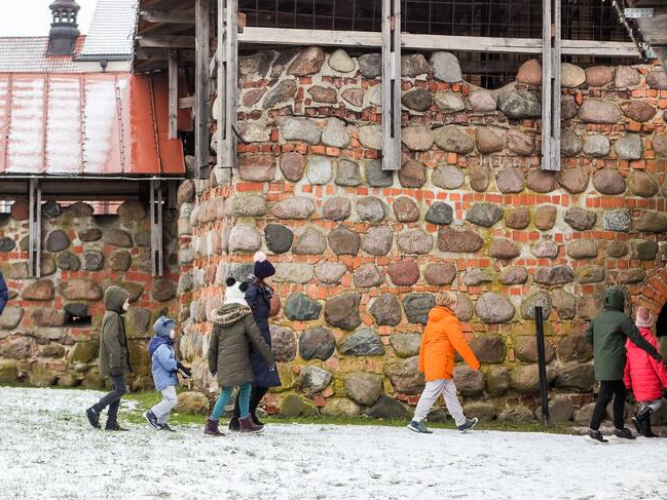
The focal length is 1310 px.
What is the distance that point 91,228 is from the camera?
1540cm

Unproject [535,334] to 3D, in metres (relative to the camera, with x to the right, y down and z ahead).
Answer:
(1.86, 0.78, 12.20)

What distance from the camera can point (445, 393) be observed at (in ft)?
36.2

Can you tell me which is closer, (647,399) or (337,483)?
(337,483)

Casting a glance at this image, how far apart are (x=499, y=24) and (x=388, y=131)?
2.01m

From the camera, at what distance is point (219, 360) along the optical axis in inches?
397

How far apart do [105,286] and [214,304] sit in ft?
11.5

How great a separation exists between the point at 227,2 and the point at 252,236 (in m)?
2.12

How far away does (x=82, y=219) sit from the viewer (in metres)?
15.4

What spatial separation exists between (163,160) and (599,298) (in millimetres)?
5566

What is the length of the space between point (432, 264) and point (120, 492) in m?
5.49

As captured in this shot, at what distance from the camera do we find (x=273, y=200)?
11.8 metres

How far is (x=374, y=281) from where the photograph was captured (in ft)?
39.1

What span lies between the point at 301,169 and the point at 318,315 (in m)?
1.32

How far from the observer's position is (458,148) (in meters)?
12.2

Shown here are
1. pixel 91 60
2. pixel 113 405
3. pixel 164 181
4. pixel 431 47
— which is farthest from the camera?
pixel 91 60

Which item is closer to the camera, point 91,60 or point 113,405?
point 113,405

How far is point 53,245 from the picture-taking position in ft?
50.2

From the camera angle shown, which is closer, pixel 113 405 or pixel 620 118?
pixel 113 405

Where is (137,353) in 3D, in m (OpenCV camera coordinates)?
(-2.29, 1.21, 15.24)

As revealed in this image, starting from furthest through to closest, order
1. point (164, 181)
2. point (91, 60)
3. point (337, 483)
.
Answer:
1. point (91, 60)
2. point (164, 181)
3. point (337, 483)

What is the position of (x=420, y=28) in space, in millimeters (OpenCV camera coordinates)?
(872, -2219, 13151)

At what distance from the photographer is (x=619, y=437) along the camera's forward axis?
10882 millimetres
